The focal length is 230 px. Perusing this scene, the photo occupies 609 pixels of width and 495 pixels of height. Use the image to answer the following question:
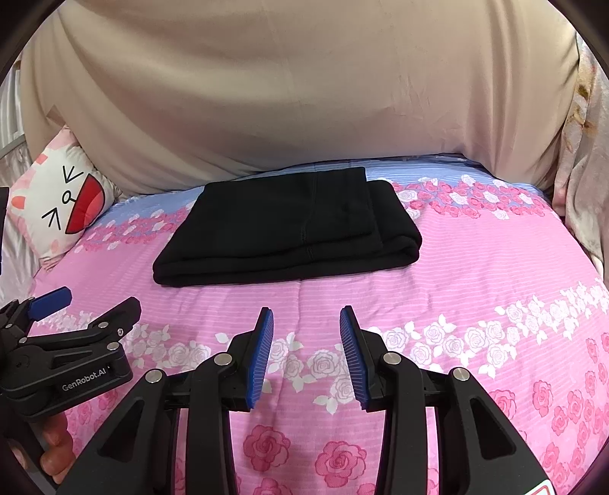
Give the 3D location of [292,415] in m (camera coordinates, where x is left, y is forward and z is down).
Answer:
(0.010, 0.152, 0.123)

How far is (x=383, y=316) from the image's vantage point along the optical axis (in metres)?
0.207

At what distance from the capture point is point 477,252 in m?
0.250

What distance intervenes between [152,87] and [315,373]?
0.500 meters

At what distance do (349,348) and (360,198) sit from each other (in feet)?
0.758

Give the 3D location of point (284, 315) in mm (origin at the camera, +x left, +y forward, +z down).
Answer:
(21, 227, 59)

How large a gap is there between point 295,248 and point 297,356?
0.362 feet

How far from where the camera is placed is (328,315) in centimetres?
22.0

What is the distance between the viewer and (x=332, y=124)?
0.352 meters

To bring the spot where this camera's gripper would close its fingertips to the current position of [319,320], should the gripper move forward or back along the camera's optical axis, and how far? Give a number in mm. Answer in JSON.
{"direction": "forward", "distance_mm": 88}

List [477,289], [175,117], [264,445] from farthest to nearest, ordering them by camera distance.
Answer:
1. [175,117]
2. [477,289]
3. [264,445]

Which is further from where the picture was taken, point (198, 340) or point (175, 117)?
point (175, 117)

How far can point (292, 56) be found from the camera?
25.7 cm

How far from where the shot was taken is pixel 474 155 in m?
0.386

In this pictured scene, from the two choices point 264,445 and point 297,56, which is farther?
point 297,56

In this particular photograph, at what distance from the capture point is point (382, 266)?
248 mm

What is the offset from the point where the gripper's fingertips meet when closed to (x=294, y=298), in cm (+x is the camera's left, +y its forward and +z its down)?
(1.3, 11.3, 0.8)

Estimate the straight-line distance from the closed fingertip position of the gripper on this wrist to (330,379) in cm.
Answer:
7.8

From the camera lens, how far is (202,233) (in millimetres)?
284

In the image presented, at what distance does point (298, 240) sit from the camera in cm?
24.6

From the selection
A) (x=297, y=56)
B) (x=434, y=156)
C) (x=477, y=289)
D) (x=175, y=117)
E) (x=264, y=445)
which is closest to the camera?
(x=264, y=445)

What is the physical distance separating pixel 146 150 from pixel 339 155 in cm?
44.2

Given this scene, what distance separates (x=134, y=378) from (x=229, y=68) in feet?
1.440

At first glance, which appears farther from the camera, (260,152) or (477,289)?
(260,152)

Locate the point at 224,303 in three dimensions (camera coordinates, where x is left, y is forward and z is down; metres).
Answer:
(0.090, 0.247, 0.052)

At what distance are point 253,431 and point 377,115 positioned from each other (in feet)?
1.459

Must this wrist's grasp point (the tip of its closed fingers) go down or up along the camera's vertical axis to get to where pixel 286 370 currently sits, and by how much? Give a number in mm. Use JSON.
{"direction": "down", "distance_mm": 60}
